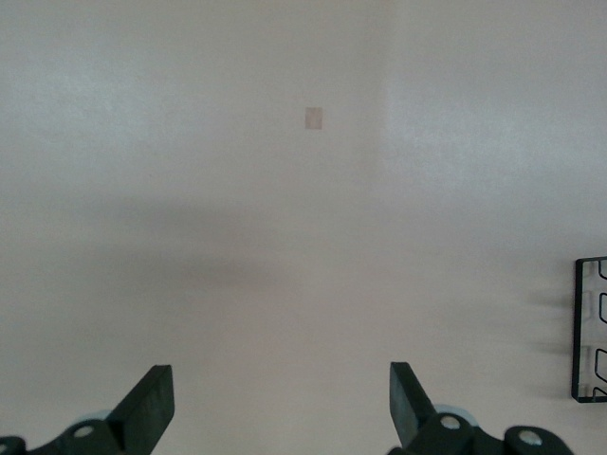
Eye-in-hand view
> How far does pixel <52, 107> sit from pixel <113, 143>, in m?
approximately 0.101 m
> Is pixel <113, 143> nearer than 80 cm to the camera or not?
yep
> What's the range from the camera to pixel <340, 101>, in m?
approximately 0.514 m
